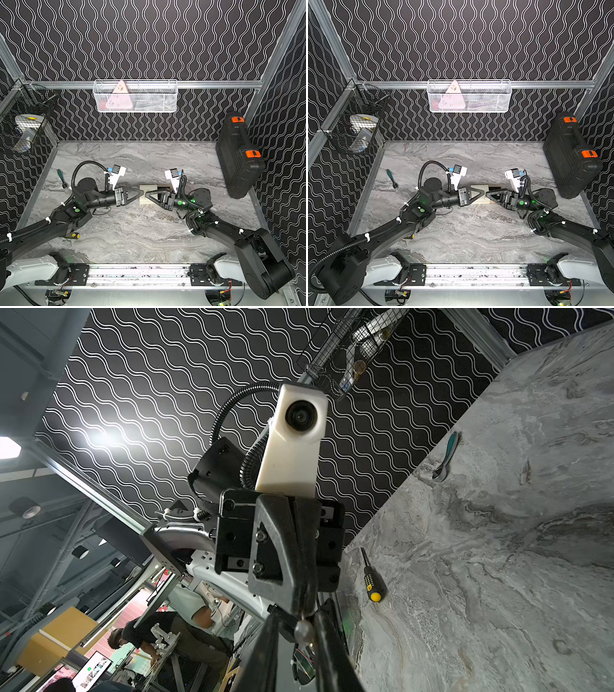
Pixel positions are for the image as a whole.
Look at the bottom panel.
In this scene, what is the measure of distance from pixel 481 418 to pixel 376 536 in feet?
1.18

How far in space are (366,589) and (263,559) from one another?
1.429 feet

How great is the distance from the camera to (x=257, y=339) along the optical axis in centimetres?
62.0

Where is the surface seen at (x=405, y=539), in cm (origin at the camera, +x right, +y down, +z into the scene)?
(21.5, 7.9, 51.8)

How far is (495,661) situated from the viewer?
0.860ft

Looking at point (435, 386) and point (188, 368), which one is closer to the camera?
point (188, 368)

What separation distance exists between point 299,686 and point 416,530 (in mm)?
497

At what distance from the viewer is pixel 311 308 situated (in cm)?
60.4

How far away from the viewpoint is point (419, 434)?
71.7 centimetres

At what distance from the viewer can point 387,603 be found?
0.44m

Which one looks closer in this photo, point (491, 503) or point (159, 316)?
point (491, 503)

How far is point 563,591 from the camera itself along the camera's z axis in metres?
0.25

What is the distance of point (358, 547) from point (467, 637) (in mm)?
376

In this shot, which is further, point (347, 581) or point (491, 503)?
point (347, 581)

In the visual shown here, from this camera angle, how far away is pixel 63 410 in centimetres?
65.1

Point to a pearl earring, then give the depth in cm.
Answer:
[303,629], 8.4 cm

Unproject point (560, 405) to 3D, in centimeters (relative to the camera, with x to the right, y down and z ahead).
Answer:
(42.0, -14.7, 39.5)

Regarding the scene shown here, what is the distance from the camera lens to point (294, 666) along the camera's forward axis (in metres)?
0.07
